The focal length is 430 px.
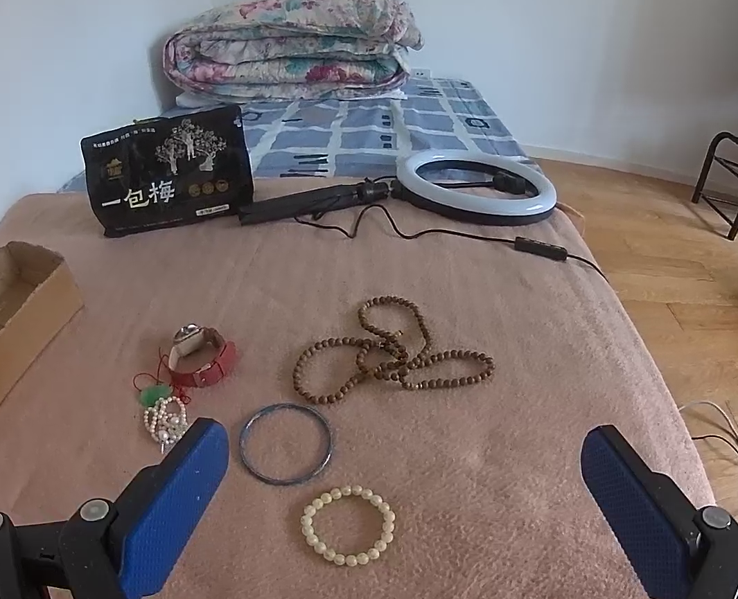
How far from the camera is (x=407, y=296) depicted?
43.5cm

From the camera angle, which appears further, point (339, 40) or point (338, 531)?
point (339, 40)

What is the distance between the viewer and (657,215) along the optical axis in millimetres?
1333

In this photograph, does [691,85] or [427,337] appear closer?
[427,337]

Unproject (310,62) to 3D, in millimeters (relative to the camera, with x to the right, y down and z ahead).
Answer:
(-174, -663, 1062)

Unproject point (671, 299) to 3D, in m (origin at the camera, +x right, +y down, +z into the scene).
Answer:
(0.826, 0.001, 0.957)

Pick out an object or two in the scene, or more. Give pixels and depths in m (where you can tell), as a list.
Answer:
- brown bead necklace [395, 357]
- cream bead bracelet [348, 525]
- blue bangle [285, 444]
- red-strap watch [204, 355]: 0.368 m

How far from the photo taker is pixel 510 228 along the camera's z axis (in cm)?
54.6

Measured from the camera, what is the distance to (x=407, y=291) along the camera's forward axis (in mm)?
440

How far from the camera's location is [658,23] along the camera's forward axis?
3.876 ft

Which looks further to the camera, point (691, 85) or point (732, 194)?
point (732, 194)

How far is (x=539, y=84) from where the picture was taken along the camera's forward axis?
4.780 feet

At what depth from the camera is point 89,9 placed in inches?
26.37

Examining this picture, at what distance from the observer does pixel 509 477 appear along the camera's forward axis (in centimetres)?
27.8

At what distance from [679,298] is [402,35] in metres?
1.049

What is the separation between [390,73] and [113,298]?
38.23 inches

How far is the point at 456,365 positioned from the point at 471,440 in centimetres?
7.5

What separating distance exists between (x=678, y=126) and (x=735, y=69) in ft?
1.518
